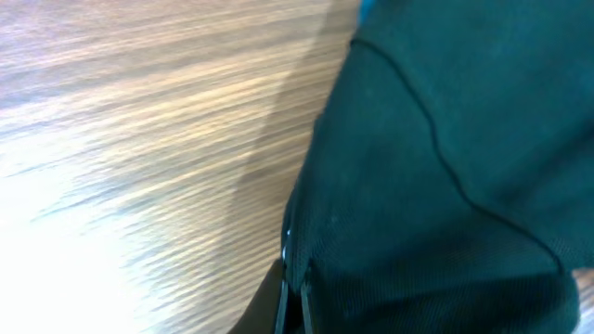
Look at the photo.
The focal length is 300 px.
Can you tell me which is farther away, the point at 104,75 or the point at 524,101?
That would be the point at 524,101.
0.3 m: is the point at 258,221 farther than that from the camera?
No
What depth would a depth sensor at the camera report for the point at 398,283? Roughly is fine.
That's 0.10 m.
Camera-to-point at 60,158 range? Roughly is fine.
It's 0.10 m away.
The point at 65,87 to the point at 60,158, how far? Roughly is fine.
0.03 m
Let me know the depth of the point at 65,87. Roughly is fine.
It's about 0.11 m away.
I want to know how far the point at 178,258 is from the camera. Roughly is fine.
It's about 0.10 m away.
